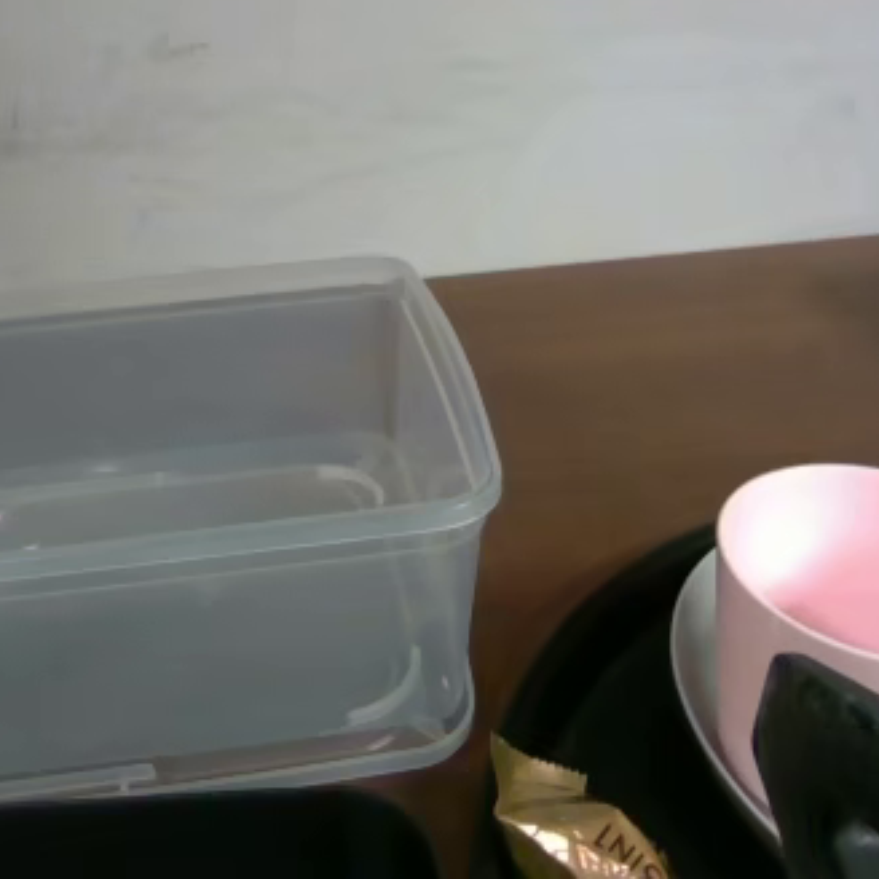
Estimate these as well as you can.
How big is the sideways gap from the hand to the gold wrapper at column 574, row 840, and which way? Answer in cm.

Right 6.1 centimetres.

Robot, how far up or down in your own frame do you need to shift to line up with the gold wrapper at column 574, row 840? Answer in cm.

Down 12.9 centimetres.

